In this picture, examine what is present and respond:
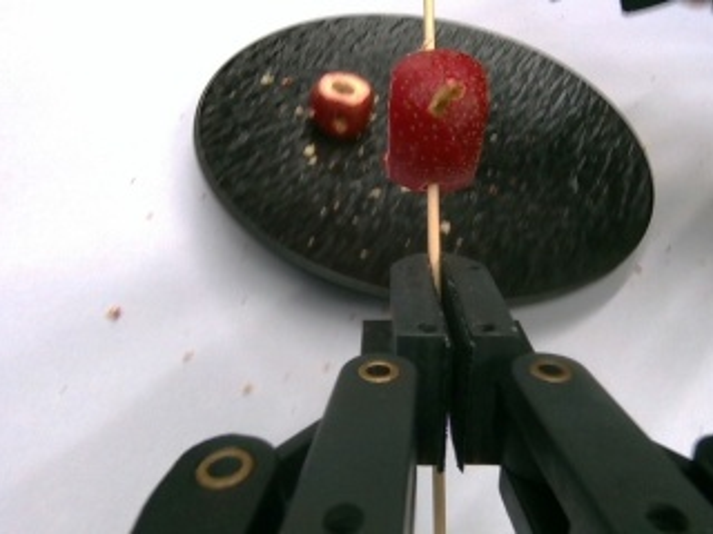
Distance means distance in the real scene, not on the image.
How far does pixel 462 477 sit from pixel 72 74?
0.891 feet

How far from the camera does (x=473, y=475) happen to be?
14.5 centimetres

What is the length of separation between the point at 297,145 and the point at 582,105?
15.3cm

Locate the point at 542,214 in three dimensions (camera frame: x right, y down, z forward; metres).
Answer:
(0.081, -0.023, 0.206)

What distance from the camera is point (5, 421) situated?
15.0cm

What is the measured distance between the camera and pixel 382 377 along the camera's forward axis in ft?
0.225

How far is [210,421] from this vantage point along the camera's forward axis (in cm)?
15.3

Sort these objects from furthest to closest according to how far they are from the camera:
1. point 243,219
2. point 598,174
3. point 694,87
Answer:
point 694,87
point 598,174
point 243,219

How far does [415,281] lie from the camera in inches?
3.70

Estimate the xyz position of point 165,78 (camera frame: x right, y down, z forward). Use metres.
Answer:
(-0.102, -0.101, 0.265)

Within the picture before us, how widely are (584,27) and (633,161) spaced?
19.2 cm

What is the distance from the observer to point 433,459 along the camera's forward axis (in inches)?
2.99

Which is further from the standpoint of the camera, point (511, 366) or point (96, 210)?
point (96, 210)

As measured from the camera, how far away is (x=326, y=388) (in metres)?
0.163

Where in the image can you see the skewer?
[431,228]

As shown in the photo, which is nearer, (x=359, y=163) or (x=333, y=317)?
(x=333, y=317)

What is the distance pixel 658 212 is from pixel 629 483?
0.744 ft

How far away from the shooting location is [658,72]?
0.322 m
